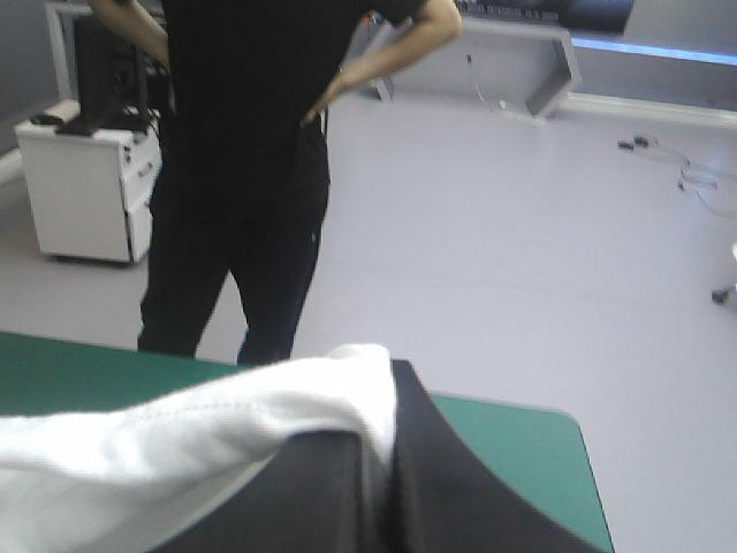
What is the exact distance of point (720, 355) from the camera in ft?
7.514

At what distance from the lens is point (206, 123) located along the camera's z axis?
1045 mm

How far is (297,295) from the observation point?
4.516 ft

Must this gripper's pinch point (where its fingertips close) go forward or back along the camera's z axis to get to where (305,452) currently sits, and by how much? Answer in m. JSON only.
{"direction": "back", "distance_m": 0.040}

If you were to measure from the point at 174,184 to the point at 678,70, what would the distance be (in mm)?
4945

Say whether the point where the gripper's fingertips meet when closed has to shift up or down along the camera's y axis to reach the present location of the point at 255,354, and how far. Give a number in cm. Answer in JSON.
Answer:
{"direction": "down", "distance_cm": 23.9}

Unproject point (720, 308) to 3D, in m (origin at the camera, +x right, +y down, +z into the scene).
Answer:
(1.590, 0.263, 2.588)

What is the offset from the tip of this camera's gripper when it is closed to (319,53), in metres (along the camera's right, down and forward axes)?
(-0.082, -0.364, 0.843)

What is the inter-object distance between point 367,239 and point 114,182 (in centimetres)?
117.9

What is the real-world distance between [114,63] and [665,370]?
2500 mm

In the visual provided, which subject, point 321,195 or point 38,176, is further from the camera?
point 38,176

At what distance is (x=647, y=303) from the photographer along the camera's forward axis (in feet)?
8.424

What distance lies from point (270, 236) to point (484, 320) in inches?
53.07

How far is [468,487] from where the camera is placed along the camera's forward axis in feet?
0.240

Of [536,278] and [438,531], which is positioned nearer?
[438,531]

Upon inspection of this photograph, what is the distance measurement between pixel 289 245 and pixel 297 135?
0.258 metres

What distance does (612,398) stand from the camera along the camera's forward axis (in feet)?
6.611

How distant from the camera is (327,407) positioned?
0.093 meters

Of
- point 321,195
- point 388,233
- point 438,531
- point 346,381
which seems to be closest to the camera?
point 438,531

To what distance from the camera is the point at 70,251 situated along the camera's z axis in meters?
2.489

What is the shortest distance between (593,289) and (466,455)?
2.741m

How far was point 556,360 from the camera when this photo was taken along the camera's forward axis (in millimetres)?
2159

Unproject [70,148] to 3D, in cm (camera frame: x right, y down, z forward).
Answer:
(-116.7, -40.1, 226.2)

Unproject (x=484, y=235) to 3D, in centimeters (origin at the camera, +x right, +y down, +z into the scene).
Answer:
(61.6, -7.4, 299.5)

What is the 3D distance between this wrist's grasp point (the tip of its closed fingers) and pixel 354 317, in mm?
2178

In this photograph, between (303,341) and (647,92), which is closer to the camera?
(303,341)

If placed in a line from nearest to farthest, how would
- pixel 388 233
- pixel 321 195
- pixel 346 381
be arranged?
pixel 346 381, pixel 321 195, pixel 388 233
